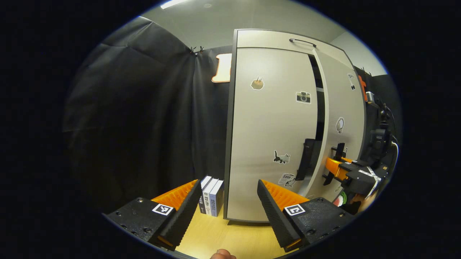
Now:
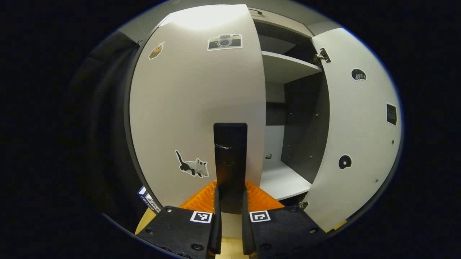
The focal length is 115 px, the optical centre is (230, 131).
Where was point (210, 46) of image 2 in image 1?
[297, 99]
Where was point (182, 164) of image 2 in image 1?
[276, 157]
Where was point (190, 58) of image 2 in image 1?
[288, 104]
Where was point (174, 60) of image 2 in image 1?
[280, 103]
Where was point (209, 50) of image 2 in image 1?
[297, 101]
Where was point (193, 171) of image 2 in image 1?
[281, 161]
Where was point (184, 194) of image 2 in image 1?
[269, 175]
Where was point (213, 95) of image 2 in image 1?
[298, 126]
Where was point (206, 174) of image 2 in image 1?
[287, 161]
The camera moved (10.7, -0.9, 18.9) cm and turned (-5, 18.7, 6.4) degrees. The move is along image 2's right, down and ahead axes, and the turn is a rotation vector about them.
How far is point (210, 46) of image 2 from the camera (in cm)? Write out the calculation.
Same point in image 1: (297, 99)
Lens distortion: too large to triangulate
Estimated depth ≈ 11.9 cm
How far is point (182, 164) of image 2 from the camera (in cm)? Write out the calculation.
Same point in image 1: (276, 157)
Lens distortion: too large to triangulate
Estimated depth ≈ 15.1 cm
